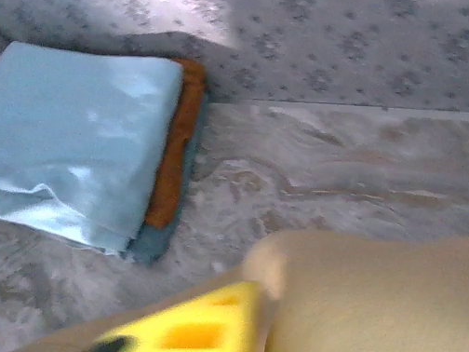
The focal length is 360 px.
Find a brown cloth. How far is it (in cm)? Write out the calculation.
Position in the image: (164, 202)
Edge pixels: (162, 227), (192, 60)
Apparent size = √((192 − 162)² + (227 − 60)²) = 170 px
True size ≈ 24.8 cm
Depth = focal length × true size / apparent size = 360 × 24.8 / 170 = 52.5 cm
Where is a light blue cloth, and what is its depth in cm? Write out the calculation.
Position in the image: (73, 125)
Edge pixels: (40, 228), (89, 55)
Apparent size = √((89 − 40)² + (228 − 55)²) = 180 px
True size ≈ 25.5 cm
Depth = focal length × true size / apparent size = 360 × 25.5 / 180 = 51.0 cm
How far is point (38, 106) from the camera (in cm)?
52.1
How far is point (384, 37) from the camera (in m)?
0.413
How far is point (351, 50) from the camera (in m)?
0.444
